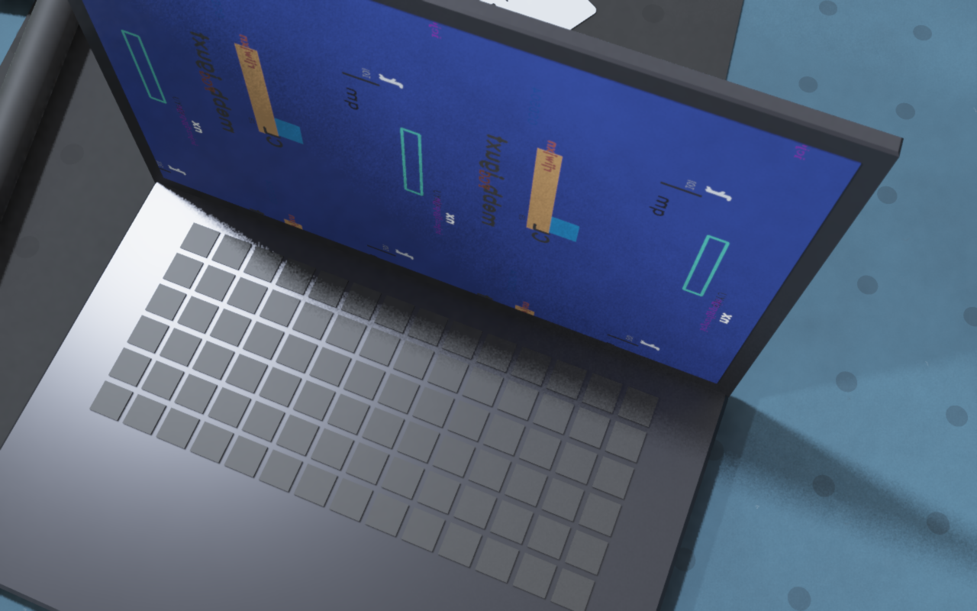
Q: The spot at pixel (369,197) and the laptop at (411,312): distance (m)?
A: 0.073 m
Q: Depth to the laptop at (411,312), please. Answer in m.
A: 0.489 m
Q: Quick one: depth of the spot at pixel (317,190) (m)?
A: 0.456 m
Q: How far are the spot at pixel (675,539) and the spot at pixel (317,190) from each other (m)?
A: 0.240 m
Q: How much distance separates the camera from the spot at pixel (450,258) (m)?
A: 0.462 m
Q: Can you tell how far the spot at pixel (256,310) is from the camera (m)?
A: 0.491 m
